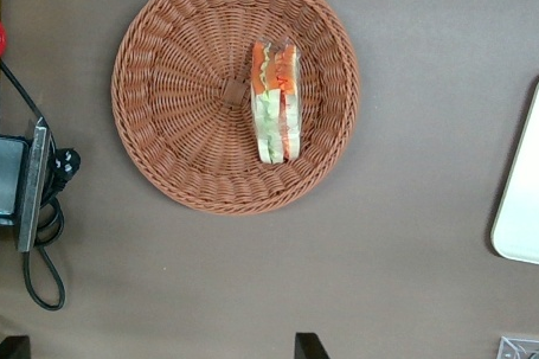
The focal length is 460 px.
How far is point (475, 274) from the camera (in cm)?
64.0
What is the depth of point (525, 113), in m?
0.603
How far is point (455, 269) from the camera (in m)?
0.638
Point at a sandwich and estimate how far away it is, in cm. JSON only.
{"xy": [274, 100], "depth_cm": 48.8}
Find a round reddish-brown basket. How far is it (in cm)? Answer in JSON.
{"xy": [201, 94], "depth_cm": 58.3}
